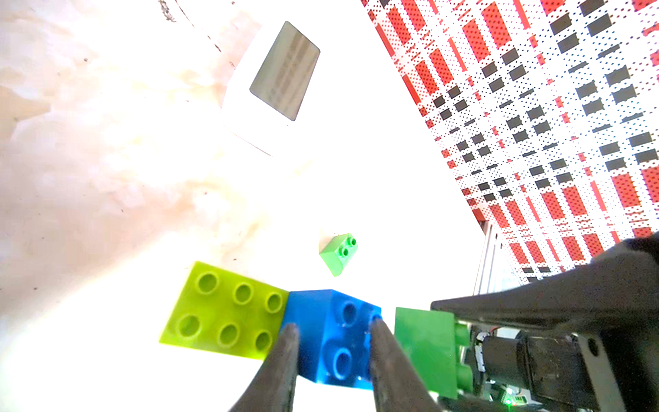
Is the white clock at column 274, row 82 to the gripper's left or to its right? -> Left
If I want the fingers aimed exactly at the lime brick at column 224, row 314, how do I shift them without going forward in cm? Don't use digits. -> Five centimetres left; one centimetre up
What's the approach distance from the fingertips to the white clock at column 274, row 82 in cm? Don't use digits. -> Eighteen centimetres
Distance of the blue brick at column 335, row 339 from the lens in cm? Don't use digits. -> Nine centimetres
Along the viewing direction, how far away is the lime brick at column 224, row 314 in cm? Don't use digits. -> Ten centimetres
